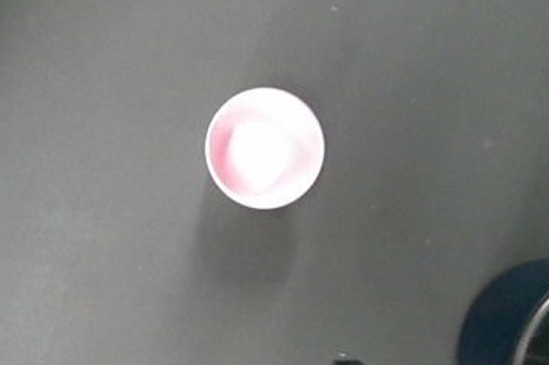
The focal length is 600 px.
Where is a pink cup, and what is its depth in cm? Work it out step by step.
Position in the image: (266, 147)
Opposite edges: (264, 88), (264, 208)
Size in the image = 208 - 88 = 120 px
Real size ≈ 7.6 cm
Distance = focal length · real size / size in the image = 600 · 7.6 / 120 = 38.0 cm
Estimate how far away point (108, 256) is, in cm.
44.8
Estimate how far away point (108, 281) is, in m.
0.447
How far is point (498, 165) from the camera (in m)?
0.470
